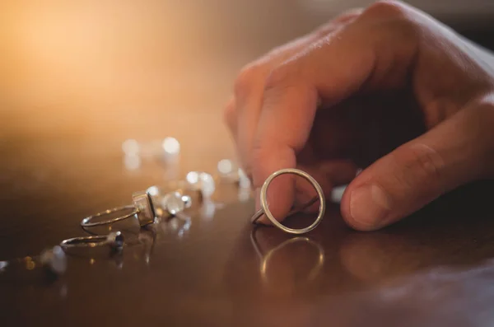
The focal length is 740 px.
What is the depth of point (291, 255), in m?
0.217
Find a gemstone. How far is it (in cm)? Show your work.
Position in the image: (144, 207)
Opposite edges: (139, 192), (148, 224)
Span in the image = sqrt((148 - 139)**2 + (224 - 192)**2) = 33 px
Physical span ~ 1.1 cm
Distance from the camera = focal length * physical span / span in the image = 740 * 1.1 / 33 = 24.7 cm
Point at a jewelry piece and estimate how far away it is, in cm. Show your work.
Position in the image: (132, 210)
Opposite edges: (81, 223), (153, 206)
Span in the image = sqrt((153 - 81)**2 + (223 - 206)**2) = 74 px
Physical span ~ 2.5 cm
Distance from the camera = focal length * physical span / span in the image = 740 * 2.5 / 74 = 25.0 cm
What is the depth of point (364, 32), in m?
0.263
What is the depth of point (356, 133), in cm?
31.2
